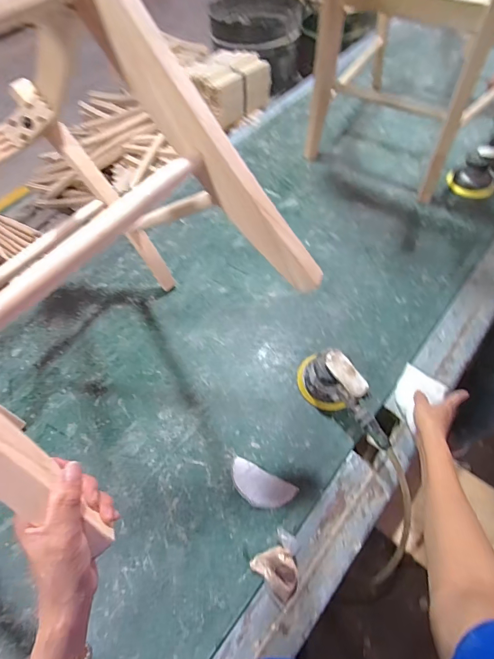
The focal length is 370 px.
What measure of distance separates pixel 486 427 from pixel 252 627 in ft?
2.759

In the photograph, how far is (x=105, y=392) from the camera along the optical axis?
0.754 metres

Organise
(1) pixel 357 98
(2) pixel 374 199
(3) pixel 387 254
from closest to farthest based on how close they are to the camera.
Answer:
(3) pixel 387 254 → (2) pixel 374 199 → (1) pixel 357 98

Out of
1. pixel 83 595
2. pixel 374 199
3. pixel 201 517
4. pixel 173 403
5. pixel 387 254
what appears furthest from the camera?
pixel 374 199

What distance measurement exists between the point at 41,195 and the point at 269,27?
1.681 metres

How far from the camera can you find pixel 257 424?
2.281 ft

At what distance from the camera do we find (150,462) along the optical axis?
668mm

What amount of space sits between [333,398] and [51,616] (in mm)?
513

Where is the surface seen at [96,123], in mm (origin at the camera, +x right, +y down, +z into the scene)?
(-720, -988, 1779)

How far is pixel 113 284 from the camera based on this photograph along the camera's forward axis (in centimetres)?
90.8

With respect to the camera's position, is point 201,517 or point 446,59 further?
point 446,59

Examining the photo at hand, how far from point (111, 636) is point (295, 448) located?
1.267 ft

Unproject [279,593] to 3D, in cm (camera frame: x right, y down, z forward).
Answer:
(4.8, 38.8, 54.5)

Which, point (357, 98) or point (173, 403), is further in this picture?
point (357, 98)

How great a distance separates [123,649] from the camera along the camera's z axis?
0.529 metres

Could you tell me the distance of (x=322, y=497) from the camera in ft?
2.047

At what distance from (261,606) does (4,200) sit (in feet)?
7.712

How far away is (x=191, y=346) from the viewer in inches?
31.26

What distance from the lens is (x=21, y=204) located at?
2.078 meters

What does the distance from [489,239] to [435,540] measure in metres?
0.749

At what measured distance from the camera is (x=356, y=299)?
0.830 m

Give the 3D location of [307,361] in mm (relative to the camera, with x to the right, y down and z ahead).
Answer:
(120, 64, 736)

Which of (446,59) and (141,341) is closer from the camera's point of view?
(141,341)
